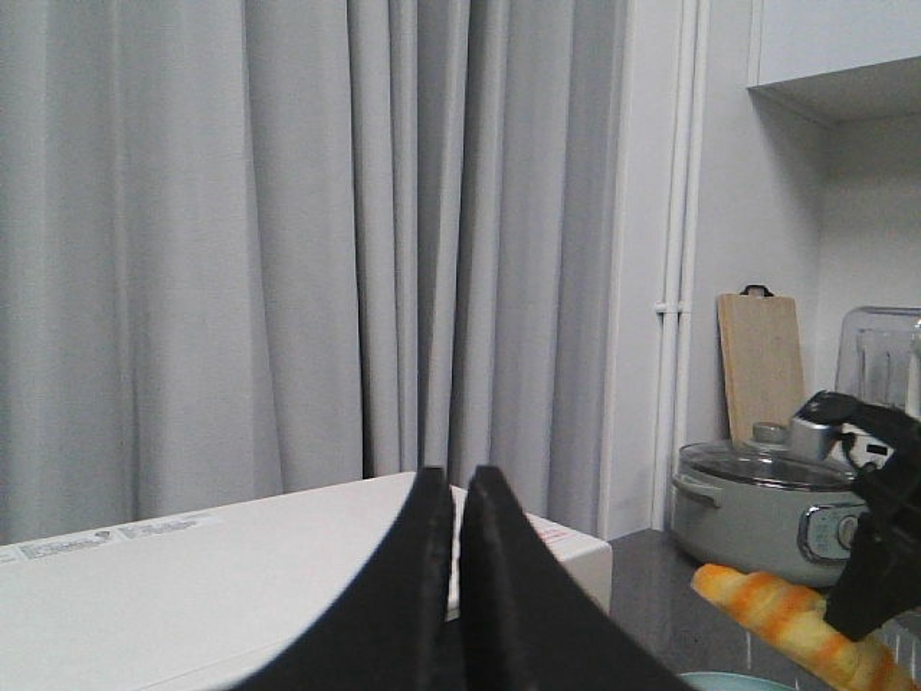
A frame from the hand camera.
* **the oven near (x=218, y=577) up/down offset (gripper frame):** 19.0 centimeters down
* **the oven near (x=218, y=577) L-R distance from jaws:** 12.5 centimeters left
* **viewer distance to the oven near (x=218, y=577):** 37.8 centimeters
